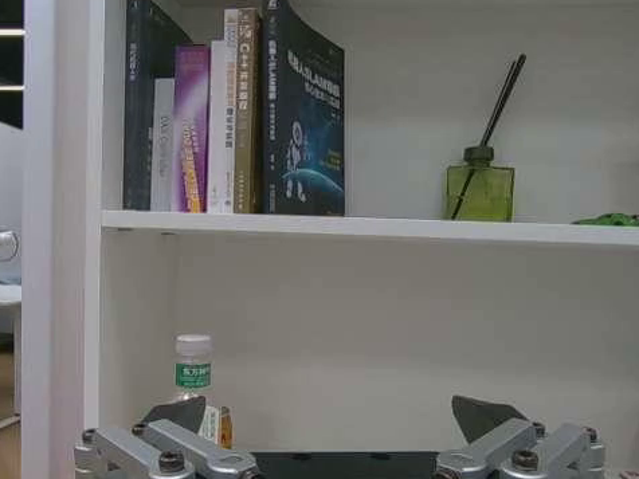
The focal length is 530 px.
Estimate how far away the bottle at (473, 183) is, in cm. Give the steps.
Physical size ~ 9.2 cm
Edges: (445, 183), (513, 183)
Size in the image = 513 - 445 = 68 px
Depth = focal length * physical size / size in the image = 530 * 9.2 / 68 = 71.7 cm
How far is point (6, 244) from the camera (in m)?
2.954
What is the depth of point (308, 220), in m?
0.558
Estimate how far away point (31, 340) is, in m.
0.583
